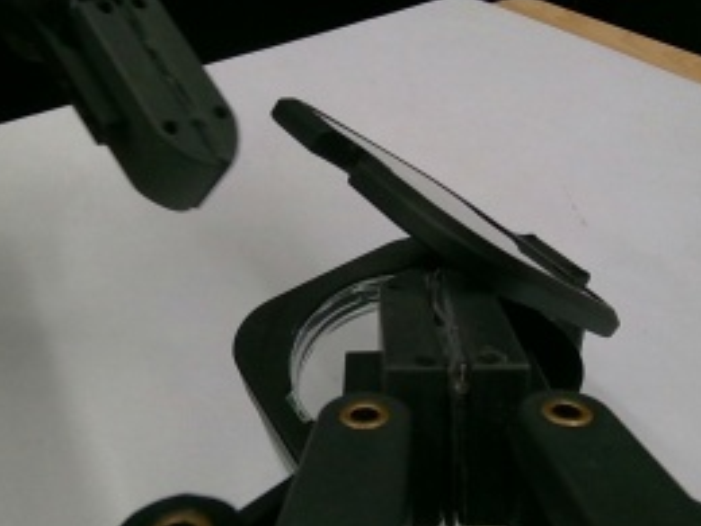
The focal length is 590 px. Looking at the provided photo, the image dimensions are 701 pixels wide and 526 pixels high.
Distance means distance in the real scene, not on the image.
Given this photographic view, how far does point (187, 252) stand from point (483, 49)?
29.6 cm

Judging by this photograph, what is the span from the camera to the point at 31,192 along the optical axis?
0.363 m

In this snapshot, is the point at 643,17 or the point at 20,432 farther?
the point at 643,17

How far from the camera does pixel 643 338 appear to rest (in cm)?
24.2

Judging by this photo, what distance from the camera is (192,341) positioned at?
0.265 metres

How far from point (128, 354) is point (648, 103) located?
354 mm

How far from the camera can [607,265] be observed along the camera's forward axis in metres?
0.275

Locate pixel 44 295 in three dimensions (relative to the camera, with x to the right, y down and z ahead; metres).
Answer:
(-0.150, 0.016, 0.296)

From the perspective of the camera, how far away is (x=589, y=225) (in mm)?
298

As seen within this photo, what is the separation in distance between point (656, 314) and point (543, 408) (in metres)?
0.214

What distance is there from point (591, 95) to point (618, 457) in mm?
391

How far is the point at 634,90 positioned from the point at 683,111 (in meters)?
0.040

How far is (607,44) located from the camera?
1.507 ft

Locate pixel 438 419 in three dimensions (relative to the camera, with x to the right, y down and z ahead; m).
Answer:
(0.012, 0.021, 0.077)

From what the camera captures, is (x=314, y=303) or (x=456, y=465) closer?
(x=456, y=465)

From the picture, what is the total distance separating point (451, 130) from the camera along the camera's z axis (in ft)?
1.241

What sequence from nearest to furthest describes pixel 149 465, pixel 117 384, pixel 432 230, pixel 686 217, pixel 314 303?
1. pixel 432 230
2. pixel 314 303
3. pixel 149 465
4. pixel 117 384
5. pixel 686 217

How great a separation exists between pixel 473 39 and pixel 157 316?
350 mm

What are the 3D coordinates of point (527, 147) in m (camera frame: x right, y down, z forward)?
(0.109, -0.071, 0.357)

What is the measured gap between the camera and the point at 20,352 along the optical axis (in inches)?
10.60

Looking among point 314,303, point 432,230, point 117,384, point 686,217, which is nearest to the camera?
point 432,230

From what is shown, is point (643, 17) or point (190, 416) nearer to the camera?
point (190, 416)

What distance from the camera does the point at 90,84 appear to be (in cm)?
12.1
